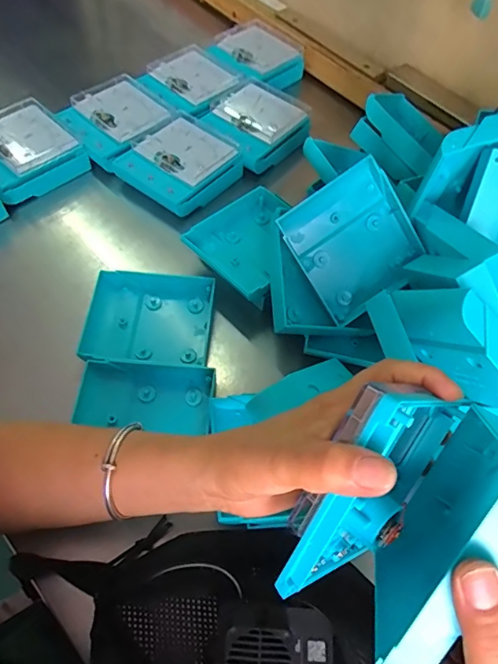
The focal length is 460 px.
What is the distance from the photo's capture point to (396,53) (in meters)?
0.653

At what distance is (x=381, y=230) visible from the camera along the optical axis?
434 millimetres

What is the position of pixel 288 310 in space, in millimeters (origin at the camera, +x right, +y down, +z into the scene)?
(37, -18, 430)

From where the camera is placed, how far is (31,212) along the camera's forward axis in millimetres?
551

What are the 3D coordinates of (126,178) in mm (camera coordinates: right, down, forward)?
(-138, -170, 539)

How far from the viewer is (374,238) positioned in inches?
17.18

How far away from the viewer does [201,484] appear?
0.805 feet

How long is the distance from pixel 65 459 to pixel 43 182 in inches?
15.02

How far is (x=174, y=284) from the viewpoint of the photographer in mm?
474

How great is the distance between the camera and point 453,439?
0.268 meters

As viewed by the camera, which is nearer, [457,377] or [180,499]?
[180,499]

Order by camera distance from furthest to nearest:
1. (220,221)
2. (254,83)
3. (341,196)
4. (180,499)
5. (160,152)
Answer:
1. (254,83)
2. (160,152)
3. (220,221)
4. (341,196)
5. (180,499)

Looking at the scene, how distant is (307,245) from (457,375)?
0.573ft

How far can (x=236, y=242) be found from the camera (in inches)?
19.42

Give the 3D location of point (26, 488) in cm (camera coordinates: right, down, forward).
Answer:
(-14.1, 10.0, 28.5)

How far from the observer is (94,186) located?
1.886ft

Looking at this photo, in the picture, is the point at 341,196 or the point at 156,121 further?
the point at 156,121

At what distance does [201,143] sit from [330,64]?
0.841ft

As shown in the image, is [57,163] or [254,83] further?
[254,83]

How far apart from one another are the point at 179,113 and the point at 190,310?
280 millimetres

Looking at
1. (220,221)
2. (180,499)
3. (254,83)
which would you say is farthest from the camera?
(254,83)

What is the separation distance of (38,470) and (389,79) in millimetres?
643

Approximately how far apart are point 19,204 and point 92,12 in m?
0.868
